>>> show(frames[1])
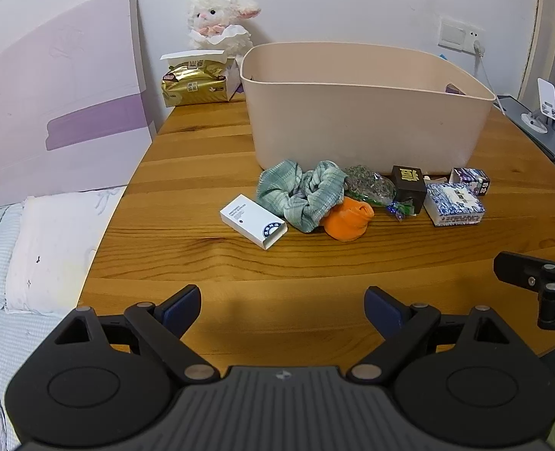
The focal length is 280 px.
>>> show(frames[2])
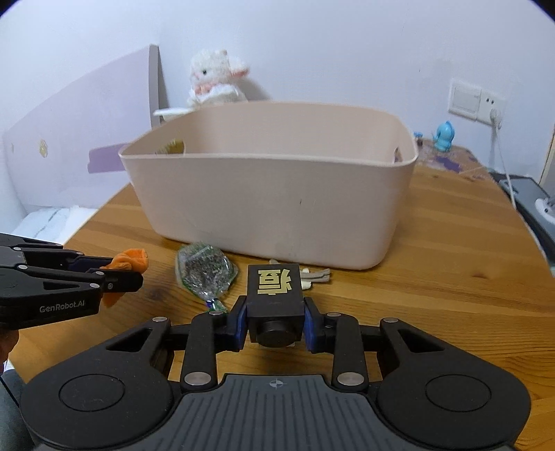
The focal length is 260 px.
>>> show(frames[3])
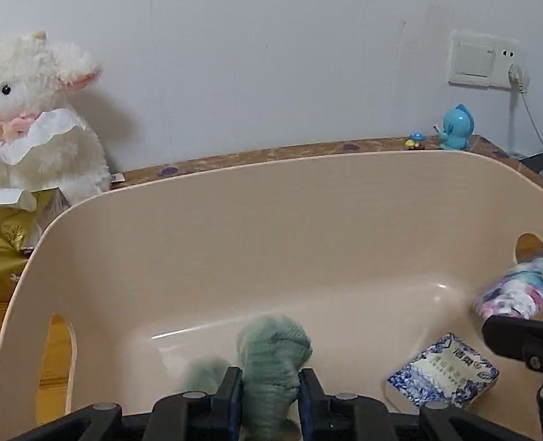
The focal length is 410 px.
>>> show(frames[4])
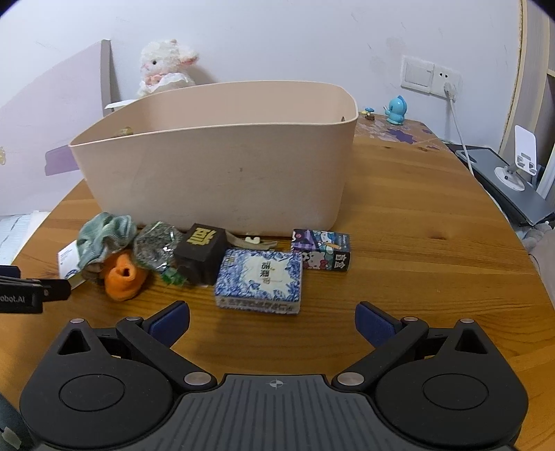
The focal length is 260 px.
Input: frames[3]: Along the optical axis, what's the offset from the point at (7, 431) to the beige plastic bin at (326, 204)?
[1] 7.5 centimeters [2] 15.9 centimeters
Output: 2
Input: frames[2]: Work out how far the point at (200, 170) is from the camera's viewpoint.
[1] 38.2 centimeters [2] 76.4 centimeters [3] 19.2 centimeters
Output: 3
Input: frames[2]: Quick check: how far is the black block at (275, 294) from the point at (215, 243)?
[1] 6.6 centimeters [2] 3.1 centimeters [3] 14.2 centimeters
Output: 3
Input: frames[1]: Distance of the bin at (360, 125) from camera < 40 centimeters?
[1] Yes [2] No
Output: 1
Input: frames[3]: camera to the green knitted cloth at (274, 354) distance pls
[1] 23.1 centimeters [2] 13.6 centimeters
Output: 2
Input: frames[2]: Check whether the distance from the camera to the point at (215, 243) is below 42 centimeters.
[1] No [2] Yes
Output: 2
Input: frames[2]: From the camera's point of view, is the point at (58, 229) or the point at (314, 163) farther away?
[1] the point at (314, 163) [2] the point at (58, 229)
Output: 2
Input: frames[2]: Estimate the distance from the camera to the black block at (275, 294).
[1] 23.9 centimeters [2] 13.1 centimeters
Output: 2
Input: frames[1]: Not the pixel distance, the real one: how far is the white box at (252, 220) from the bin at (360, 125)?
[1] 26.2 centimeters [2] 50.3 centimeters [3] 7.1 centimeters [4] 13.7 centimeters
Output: 4
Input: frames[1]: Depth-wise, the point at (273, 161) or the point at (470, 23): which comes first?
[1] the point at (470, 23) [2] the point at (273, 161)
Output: 2
